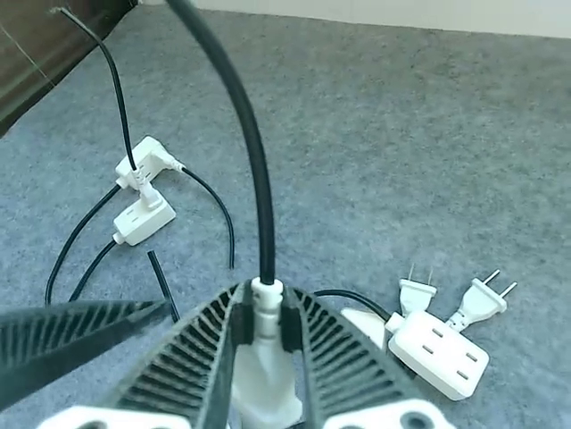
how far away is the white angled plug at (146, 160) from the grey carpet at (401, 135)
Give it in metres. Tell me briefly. 0.240 meters or so.
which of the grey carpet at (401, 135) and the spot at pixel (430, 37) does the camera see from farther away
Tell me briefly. My answer is the spot at pixel (430, 37).
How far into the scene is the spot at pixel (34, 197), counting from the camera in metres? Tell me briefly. Looks like 0.427 meters.
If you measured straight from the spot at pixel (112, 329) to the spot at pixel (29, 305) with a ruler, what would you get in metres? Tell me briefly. Just about 0.270 meters.
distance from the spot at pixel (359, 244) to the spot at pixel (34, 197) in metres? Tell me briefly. Approximately 0.349 meters.
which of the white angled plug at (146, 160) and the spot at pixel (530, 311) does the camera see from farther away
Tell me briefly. The more distant is the white angled plug at (146, 160).
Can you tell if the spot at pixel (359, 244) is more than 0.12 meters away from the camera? Yes
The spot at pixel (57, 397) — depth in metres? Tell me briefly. The camera is 0.295 meters from the spot at pixel (57, 397).
